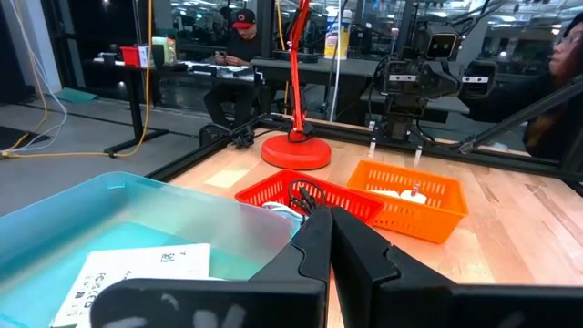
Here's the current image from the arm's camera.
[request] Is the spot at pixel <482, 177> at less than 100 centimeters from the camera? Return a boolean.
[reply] true
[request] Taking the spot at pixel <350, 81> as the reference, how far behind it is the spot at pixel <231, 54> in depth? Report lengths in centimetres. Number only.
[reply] 150.7
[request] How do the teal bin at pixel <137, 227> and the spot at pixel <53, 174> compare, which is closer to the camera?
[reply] teal bin at pixel <137, 227>
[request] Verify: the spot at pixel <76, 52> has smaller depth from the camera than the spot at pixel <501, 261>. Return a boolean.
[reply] false
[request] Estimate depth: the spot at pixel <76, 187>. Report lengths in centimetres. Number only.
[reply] 32.4
